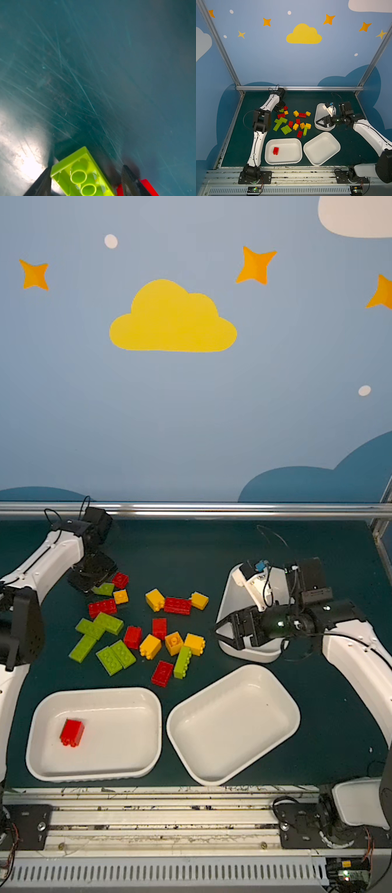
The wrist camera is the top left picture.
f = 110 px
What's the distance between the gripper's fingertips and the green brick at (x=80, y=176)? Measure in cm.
0.8cm
